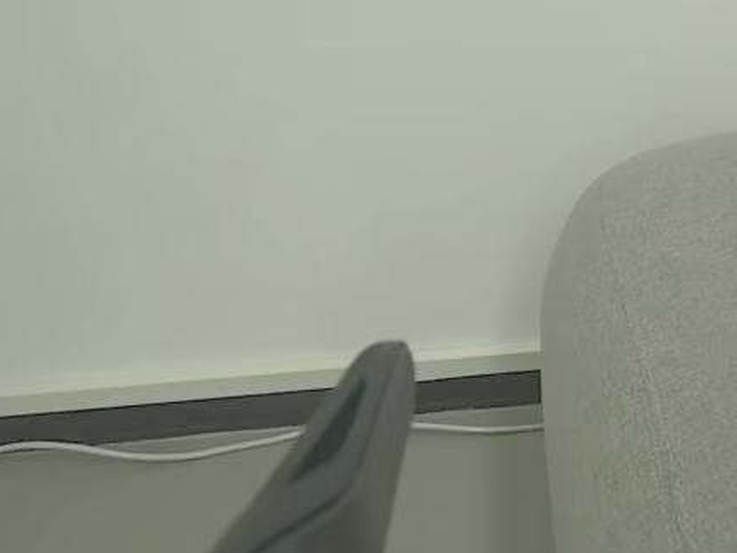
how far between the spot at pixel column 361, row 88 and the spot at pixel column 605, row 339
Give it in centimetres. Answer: 35 cm
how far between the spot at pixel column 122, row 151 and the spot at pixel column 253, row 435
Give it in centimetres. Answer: 30 cm
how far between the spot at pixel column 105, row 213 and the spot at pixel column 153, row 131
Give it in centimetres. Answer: 9 cm
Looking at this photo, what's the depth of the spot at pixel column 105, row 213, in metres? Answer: 0.76 m
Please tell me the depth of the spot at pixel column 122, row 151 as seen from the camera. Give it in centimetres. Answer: 73 cm
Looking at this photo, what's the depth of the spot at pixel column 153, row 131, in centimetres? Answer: 72 cm
